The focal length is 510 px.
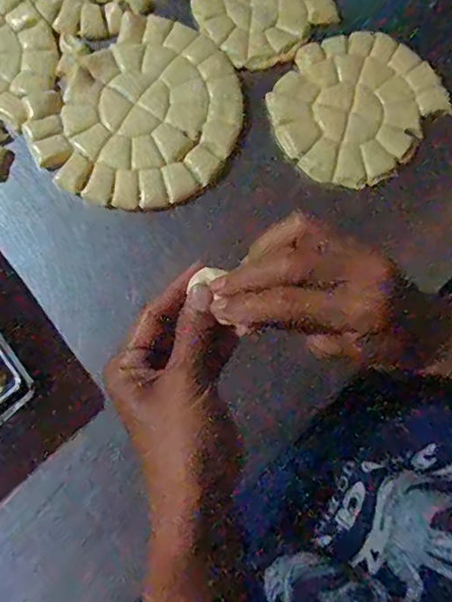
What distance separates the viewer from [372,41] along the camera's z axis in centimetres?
59.0

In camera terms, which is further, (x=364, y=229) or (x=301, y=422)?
(x=364, y=229)

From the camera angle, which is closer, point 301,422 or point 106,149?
point 301,422

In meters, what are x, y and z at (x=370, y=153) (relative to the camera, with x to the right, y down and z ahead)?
(0.165, -0.170, 0.583)

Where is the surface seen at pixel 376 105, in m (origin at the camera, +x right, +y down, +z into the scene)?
(0.175, -0.230, 0.591)

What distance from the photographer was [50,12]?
560mm

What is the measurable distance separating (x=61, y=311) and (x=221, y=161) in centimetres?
24.1

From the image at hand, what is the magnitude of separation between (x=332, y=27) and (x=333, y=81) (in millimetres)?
87

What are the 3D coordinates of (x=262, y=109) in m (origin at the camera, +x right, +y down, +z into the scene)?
(0.043, -0.225, 0.582)

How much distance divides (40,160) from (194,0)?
284 millimetres

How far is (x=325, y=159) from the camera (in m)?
0.576

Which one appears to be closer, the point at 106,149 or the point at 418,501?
the point at 418,501

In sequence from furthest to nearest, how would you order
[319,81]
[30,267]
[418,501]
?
[319,81] → [30,267] → [418,501]

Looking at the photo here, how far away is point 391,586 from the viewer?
29.7 centimetres

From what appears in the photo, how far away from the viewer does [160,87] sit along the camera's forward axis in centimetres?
56.8

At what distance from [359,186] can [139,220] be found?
250 millimetres

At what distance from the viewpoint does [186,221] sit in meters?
0.542

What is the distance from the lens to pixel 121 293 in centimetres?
52.9

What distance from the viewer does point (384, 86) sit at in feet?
1.970

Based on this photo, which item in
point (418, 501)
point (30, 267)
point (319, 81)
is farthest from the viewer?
point (319, 81)

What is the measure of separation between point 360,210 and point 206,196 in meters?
0.172

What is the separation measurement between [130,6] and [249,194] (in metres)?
0.275

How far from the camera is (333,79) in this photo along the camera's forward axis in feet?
1.911
